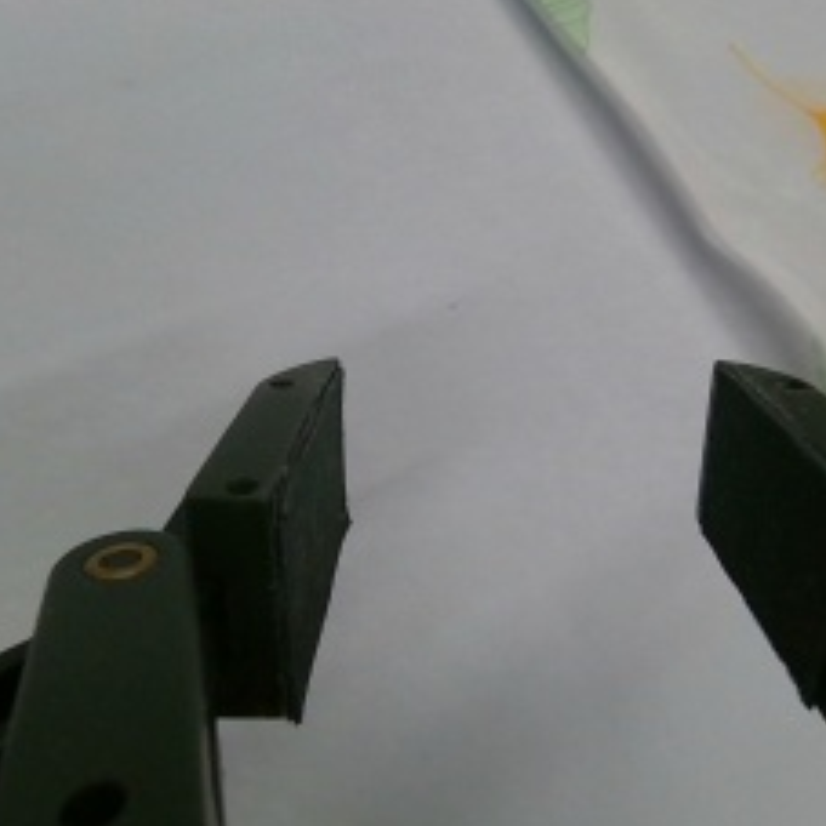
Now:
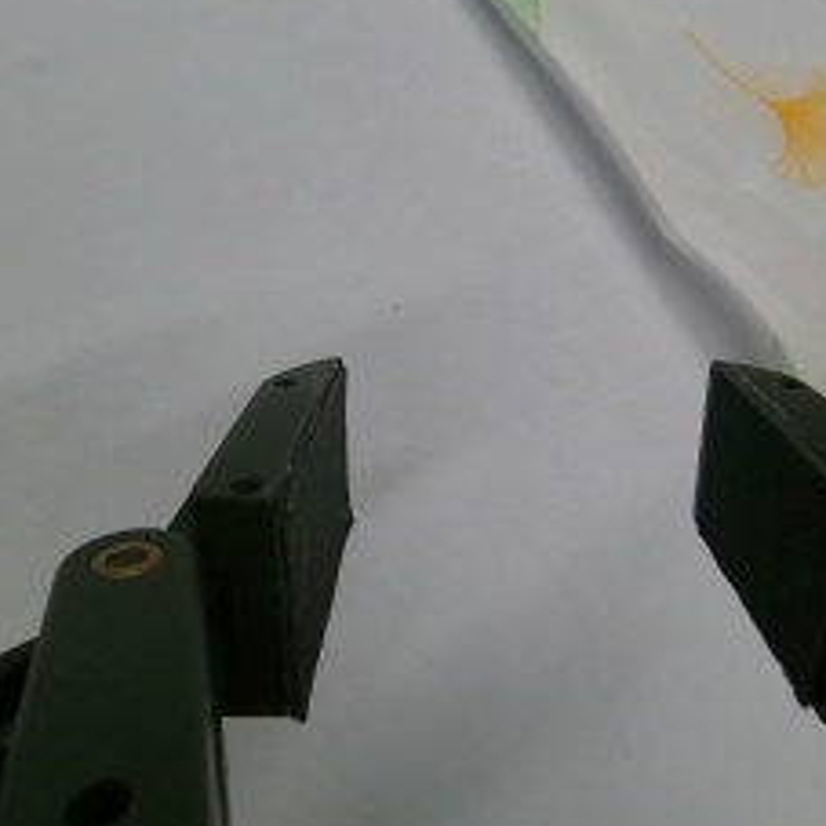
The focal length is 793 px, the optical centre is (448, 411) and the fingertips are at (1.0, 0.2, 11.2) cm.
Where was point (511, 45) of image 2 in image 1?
[559, 59]
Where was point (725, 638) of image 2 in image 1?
[739, 639]
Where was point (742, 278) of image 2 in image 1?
[783, 281]
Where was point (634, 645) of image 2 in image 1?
[654, 644]
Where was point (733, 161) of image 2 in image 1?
[774, 170]
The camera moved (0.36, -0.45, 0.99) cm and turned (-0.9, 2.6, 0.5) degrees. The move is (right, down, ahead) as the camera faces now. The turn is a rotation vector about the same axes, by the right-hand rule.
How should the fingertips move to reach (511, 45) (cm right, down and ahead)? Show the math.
Match in image 1: (559, 59)
Lens distortion: small
With the camera's turn undone = (559, 59) rotated by (0.9, -2.6, -0.5) degrees = (520, 45)
Shift in x = 520 - 511 = 9 px, too small to triangulate
Depth by eye ≈ 19.8 cm
Right of the camera = (x - centre x) · depth / focal length = (511 - 448) · 19.8 / 793 = 1.6 cm
Down from the camera = (y - centre y) · depth / focal length = (45 - 411) · 19.8 / 793 = -9.1 cm
From the fingertips = (right, down, depth) - fingertips = (1.6, -9.1, 19.8) - (1.0, 0.2, 11.2) = (0.6, -9.3, 8.6) cm
Between the fingers? no
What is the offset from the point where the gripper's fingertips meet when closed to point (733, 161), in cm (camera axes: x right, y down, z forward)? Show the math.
Match in image 1: (774, 170)
Lens distortion: small
With the camera's turn undone = (774, 170) rotated by (0.9, -2.6, -0.5) degrees = (732, 158)
Shift in y = 158 - 161 = -3 px, too small to triangulate
Depth by eye ≈ 21.3 cm
Right of the camera = (x - centre x) · depth / focal length = (733 - 448) · 21.3 / 793 = 7.7 cm
Down from the camera = (y - centre y) · depth / focal length = (161 - 411) · 21.3 / 793 = -6.7 cm
From the fingertips = (right, down, depth) - fingertips = (7.7, -6.7, 21.3) - (1.0, 0.2, 11.2) = (6.7, -6.9, 10.1) cm
Between the fingers? no
